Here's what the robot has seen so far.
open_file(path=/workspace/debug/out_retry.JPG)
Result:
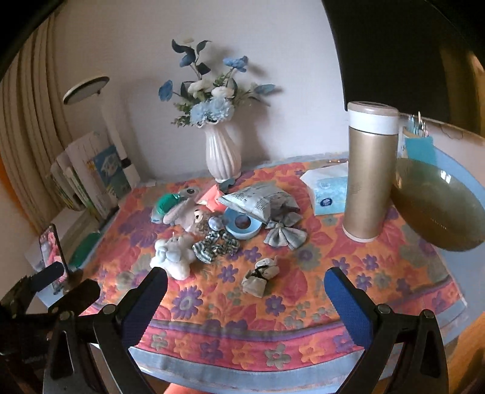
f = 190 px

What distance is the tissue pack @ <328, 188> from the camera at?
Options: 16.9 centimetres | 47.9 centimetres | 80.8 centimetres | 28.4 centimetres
28.4 centimetres
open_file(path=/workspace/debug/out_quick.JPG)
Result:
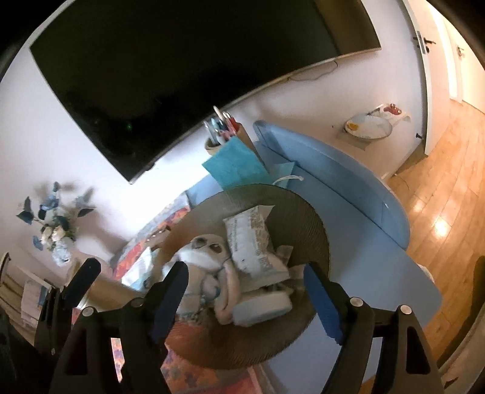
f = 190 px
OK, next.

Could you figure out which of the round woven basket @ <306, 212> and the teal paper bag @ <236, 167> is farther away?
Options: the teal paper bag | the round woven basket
the teal paper bag
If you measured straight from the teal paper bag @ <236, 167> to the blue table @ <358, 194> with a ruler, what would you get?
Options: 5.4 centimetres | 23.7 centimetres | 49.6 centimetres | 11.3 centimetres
23.7 centimetres
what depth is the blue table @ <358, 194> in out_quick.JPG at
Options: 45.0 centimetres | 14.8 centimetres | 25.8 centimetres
25.8 centimetres
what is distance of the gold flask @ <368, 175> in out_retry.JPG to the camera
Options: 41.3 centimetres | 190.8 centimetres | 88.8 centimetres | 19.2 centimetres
19.2 centimetres
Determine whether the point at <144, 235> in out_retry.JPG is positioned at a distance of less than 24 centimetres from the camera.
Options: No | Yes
No
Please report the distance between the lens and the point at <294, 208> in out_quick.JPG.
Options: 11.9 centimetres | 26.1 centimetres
26.1 centimetres
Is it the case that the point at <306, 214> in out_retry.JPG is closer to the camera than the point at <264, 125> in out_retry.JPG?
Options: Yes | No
Yes
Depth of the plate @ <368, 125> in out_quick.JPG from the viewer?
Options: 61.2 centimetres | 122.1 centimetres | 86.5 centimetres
61.2 centimetres
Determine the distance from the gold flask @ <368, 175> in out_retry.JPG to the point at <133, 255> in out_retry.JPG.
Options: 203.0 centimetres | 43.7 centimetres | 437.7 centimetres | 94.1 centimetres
43.7 centimetres
